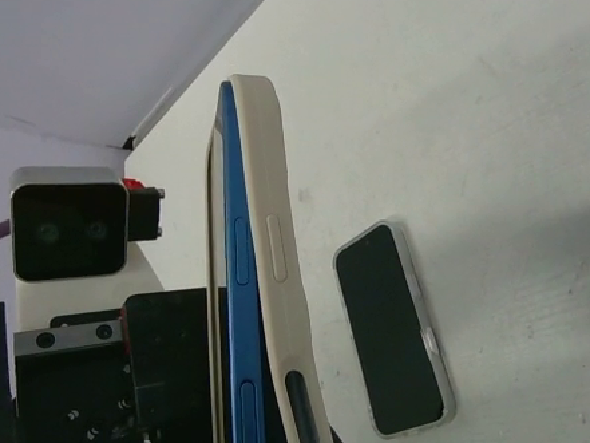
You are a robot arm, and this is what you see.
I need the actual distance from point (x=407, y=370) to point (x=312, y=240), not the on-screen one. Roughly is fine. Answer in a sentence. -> From point (x=407, y=370) to point (x=312, y=240) it is 0.14 m.
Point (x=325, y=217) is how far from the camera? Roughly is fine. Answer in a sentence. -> Looking through the camera, point (x=325, y=217) is about 0.44 m away.
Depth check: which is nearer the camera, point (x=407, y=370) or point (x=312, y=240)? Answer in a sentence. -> In the comparison between point (x=407, y=370) and point (x=312, y=240), the closer to the camera is point (x=407, y=370).
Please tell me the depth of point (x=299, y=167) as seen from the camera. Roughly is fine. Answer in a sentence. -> The camera sees point (x=299, y=167) at a depth of 0.46 m.
